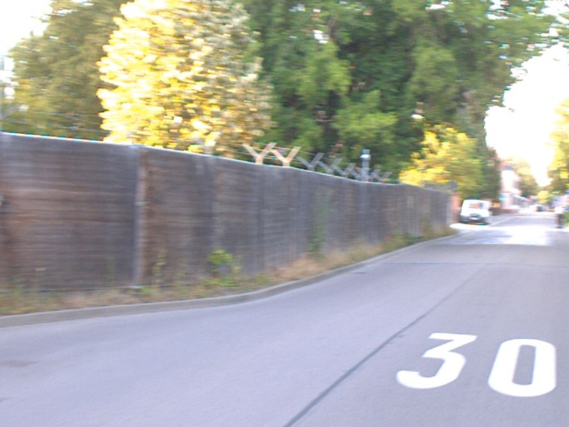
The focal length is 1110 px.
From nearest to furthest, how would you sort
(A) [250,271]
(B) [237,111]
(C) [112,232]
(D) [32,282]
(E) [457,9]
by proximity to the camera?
(D) [32,282] → (C) [112,232] → (A) [250,271] → (B) [237,111] → (E) [457,9]

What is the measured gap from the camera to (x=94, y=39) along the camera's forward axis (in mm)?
28538

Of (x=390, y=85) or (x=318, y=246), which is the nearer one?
(x=318, y=246)

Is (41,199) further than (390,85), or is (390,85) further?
(390,85)

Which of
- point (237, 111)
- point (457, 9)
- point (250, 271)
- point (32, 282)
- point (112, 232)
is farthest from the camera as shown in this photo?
point (457, 9)

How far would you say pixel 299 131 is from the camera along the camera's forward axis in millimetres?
38869

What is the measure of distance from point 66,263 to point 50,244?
1.35ft

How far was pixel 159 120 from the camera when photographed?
25305 mm

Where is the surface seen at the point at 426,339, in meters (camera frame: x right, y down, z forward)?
(1.62, 1.36, 12.63)

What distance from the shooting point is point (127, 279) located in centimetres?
1664

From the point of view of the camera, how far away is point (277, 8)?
42792 mm

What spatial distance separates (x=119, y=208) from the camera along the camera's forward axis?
1653 cm

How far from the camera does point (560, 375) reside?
406 inches

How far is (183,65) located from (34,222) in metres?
11.7

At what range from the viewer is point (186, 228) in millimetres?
18058

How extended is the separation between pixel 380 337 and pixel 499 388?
3.17 metres

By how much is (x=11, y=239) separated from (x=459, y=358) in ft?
22.4

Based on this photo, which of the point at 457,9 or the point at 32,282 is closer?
the point at 32,282

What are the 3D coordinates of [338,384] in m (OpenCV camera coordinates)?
(0.46, 1.36, 9.30)

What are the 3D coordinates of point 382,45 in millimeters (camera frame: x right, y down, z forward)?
(3778, -6157, 42523)

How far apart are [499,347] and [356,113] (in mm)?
26085

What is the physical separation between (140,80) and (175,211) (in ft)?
29.0

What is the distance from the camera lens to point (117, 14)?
28.9 meters
